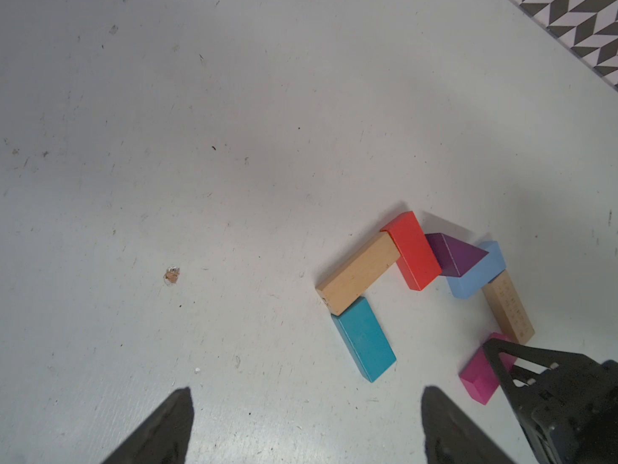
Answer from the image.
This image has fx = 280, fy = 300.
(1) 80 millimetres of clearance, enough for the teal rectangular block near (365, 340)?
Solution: yes
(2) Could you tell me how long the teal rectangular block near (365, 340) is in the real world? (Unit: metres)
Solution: roughly 0.060 metres
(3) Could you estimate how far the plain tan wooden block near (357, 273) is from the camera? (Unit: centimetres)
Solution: roughly 23.3 centimetres
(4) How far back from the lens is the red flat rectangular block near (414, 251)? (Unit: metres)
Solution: roughly 0.249 metres
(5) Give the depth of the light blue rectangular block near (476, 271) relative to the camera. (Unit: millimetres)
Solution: roughly 271 millimetres
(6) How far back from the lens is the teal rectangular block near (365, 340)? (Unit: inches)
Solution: roughly 9.1 inches
